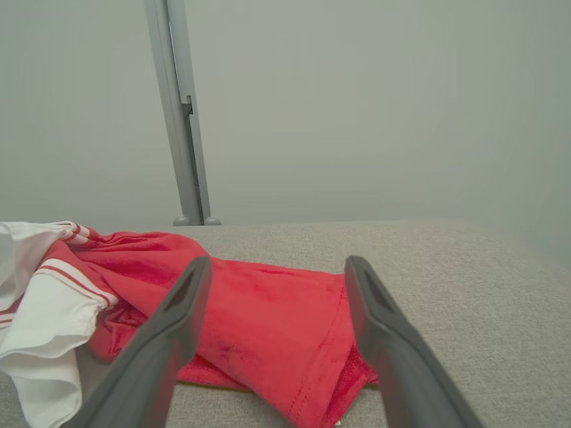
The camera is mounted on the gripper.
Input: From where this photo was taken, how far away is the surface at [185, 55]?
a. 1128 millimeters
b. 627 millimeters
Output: b
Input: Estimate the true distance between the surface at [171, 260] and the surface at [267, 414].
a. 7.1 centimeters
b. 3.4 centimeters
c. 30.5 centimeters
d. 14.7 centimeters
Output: d
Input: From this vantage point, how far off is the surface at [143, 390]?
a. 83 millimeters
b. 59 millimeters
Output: b
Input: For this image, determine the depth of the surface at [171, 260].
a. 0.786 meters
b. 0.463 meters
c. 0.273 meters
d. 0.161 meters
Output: c
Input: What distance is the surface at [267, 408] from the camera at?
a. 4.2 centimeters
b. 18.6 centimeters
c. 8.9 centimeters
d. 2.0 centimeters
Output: b
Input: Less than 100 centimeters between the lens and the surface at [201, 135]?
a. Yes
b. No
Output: a
